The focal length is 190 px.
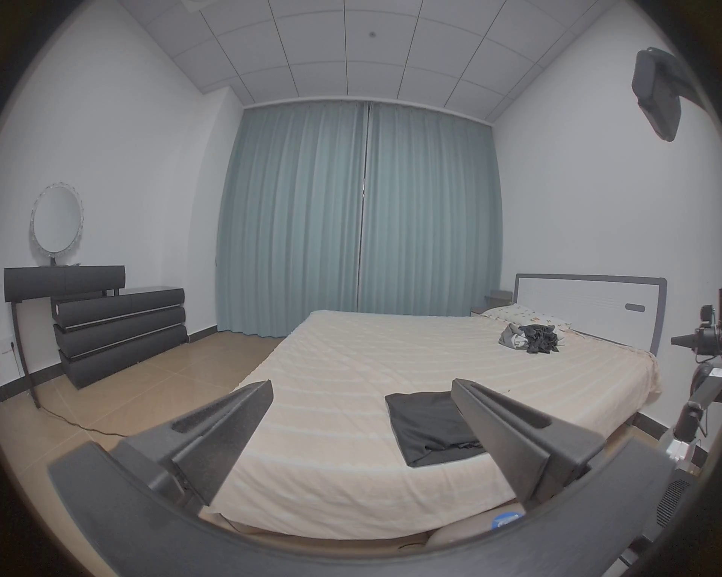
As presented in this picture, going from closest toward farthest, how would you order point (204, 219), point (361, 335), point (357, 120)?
1. point (361, 335)
2. point (204, 219)
3. point (357, 120)

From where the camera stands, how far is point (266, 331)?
204.6 cm

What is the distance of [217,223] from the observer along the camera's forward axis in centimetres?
189.8

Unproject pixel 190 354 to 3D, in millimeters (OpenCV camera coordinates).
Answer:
(-1505, 586, 1356)

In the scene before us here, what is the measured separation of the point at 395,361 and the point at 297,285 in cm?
153.0

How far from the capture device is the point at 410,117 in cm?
187.3

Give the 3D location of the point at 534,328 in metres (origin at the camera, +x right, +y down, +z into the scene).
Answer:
(1.014, 0.229, 0.880)

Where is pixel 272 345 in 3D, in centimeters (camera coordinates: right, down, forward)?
(-90.6, 58.8, 190.2)

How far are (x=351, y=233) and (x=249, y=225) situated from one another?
1160 mm

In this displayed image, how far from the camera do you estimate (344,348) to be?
2.816 ft

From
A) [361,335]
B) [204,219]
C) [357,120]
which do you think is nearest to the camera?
[361,335]

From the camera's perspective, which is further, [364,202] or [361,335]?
[364,202]

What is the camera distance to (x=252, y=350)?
67.20 inches

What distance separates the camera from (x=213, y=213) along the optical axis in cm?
180.0

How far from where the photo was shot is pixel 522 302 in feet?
5.269

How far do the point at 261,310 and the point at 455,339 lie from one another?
6.277ft

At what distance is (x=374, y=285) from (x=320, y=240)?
28.41 inches

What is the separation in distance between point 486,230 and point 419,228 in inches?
33.52

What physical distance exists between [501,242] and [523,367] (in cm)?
192.6

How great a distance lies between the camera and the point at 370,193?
1.936m

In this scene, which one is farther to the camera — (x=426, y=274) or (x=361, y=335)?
(x=426, y=274)

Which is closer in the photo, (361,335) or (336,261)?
(361,335)

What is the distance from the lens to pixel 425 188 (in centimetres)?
194.2
